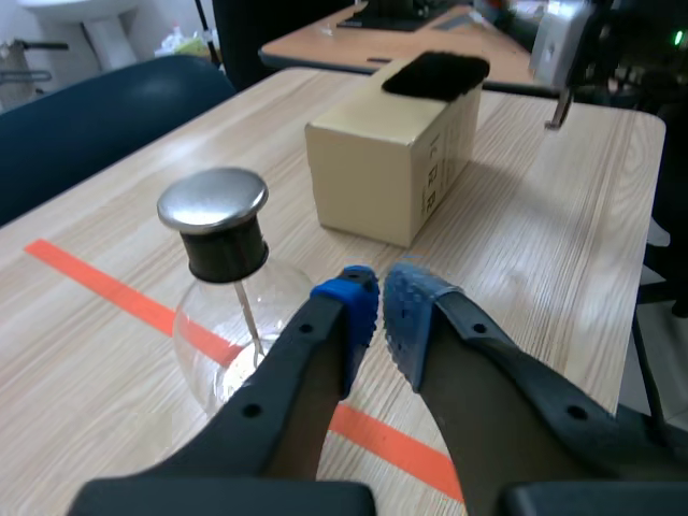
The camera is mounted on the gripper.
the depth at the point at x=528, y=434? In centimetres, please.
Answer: 6.6 centimetres
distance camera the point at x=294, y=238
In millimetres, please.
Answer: 406 millimetres
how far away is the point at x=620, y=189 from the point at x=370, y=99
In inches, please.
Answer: 10.6 inches
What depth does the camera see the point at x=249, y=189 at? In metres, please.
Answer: 0.192 metres
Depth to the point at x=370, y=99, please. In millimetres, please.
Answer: 374 millimetres
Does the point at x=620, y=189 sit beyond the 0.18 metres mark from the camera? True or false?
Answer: true
